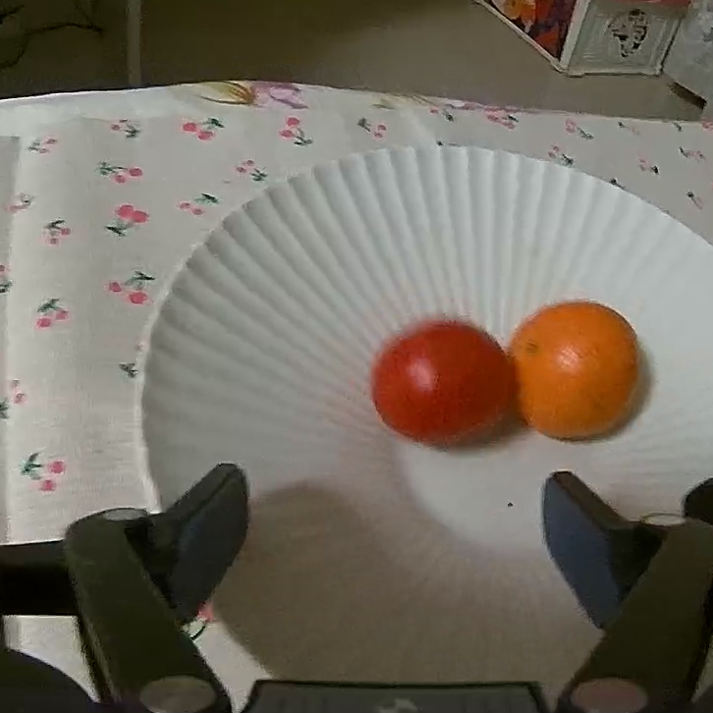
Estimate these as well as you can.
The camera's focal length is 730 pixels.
Operator: If a flashlight at the red tomato at column 443, row 384 were aimed straight at the orange at column 575, row 368, which way across the photo would its beam point, left or right?
Robot: Right
Operator: Which way should I push the red tomato at column 443, row 384 to get it closer to the orange at column 575, row 368: left or right, from the camera's view?
Robot: Right
